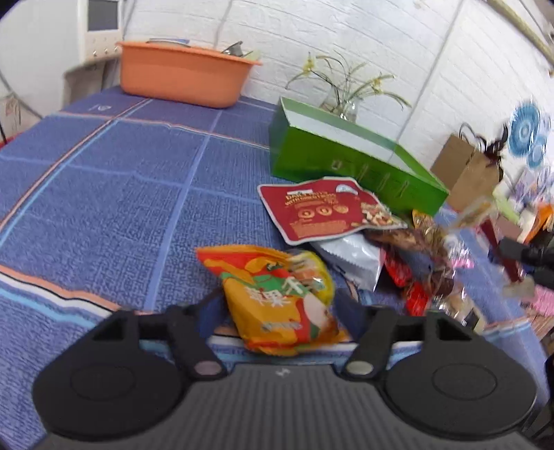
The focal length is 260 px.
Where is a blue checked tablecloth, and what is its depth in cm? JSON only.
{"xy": [103, 193], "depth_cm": 19.0}
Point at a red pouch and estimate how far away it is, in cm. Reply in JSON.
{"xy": [321, 211], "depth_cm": 23.7}
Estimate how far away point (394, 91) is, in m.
0.695
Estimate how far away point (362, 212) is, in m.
0.242
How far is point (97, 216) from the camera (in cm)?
16.9
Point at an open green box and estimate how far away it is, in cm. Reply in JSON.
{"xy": [346, 162], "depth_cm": 31.0}
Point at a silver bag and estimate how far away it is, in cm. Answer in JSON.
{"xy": [353, 256], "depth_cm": 20.7}
